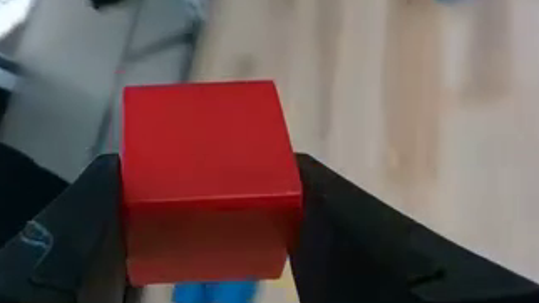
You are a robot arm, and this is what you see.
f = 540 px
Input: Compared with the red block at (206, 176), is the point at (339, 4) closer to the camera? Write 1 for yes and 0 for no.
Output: 0
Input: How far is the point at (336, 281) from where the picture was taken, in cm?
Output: 8.6
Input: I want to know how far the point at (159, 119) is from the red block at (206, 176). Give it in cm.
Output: 1.4
